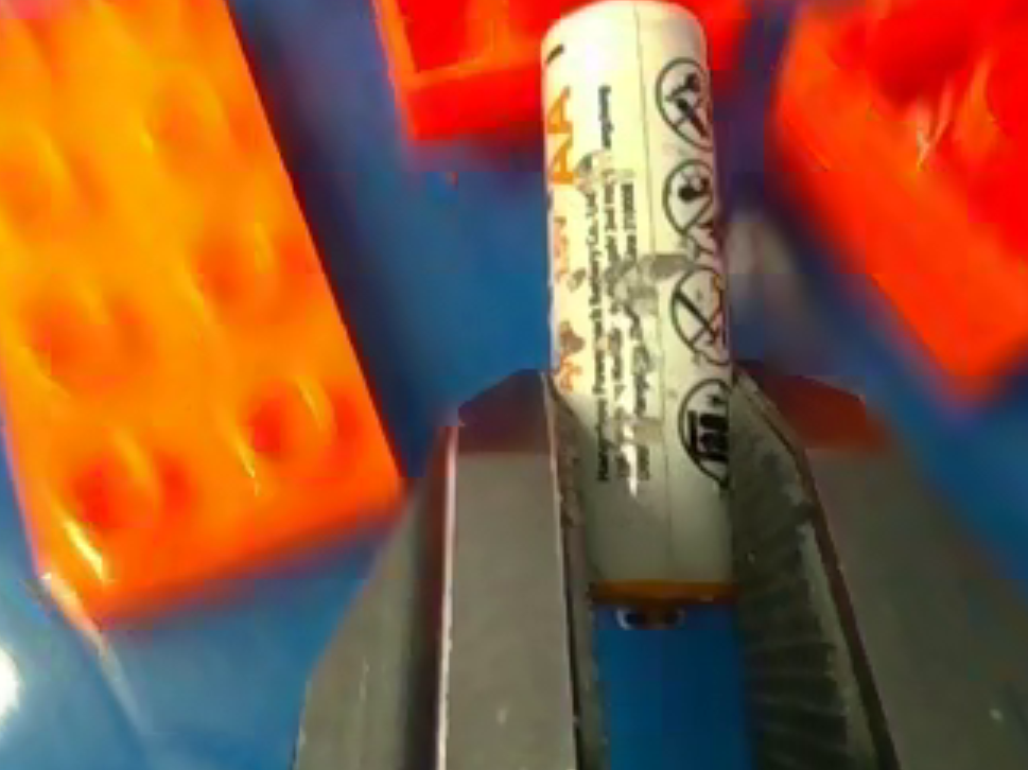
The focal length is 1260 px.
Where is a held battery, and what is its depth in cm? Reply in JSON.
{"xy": [641, 307], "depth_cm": 9.8}
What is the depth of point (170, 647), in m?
0.11
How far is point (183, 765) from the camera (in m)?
0.11
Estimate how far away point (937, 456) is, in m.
0.12
